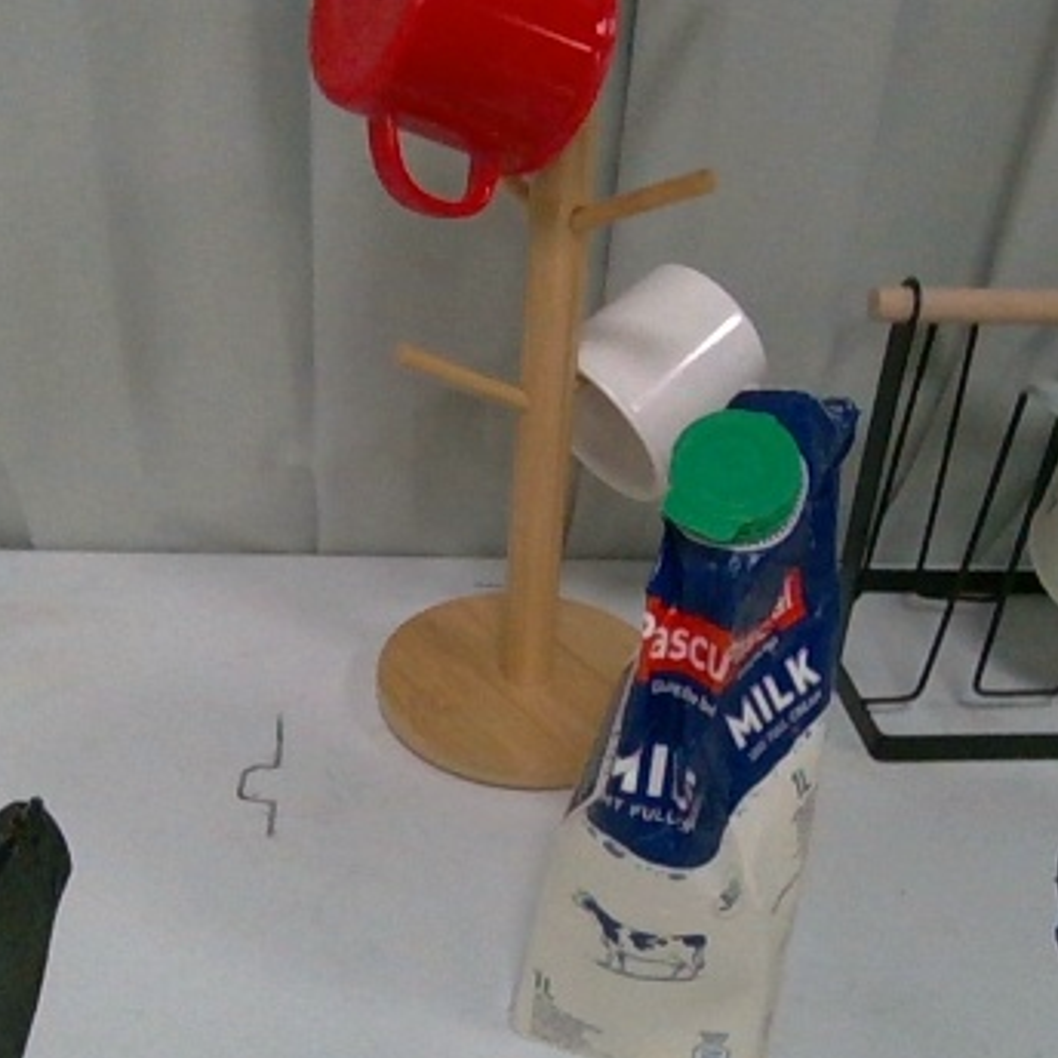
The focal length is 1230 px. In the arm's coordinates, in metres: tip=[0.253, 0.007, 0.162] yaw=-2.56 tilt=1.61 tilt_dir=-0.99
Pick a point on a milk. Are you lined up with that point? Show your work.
Milk: at (696, 739)
Spot straight below the gripper: below the picture
Offset right in the picture ≈ 0.061 m
Offset up in the picture ≈ 0.163 m
Picture right, in the arm's axes = (cos(yaw), sin(yaw)) = (cos(-2.56), sin(-2.56)) = (-0.836, -0.549)
Picture up, in the arm's axes = (-sin(yaw), cos(yaw)) = (0.549, -0.836)
Move = offset right × picture right + offset up × picture up = 0.061 × (-0.836, -0.549) + 0.163 × (0.549, -0.836) = (0.038, -0.170) m
Goal = tip + move = (0.253, 0.007) + (0.038, -0.170) = (0.291, -0.163) m
Length of the move = √(0.038² + (-0.170)²) = 0.174 m
Lined up (within 0.02 m)? 0.174 ≥ 0.02, so no
